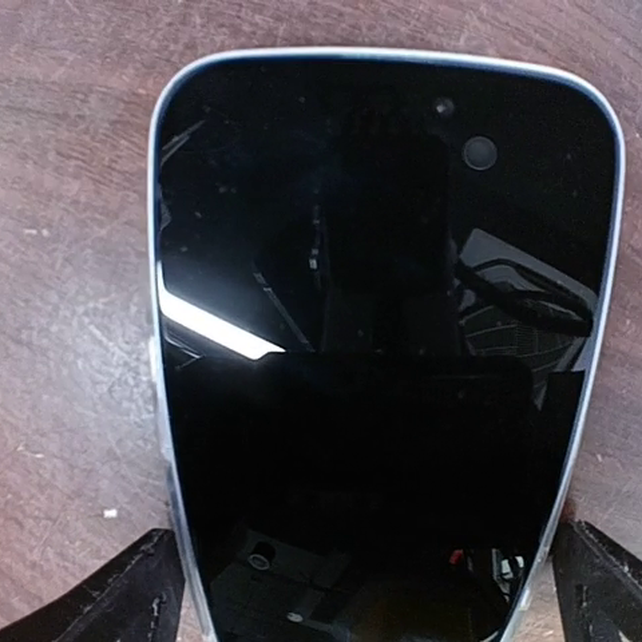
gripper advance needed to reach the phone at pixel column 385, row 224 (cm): 1.5
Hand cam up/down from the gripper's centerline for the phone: up
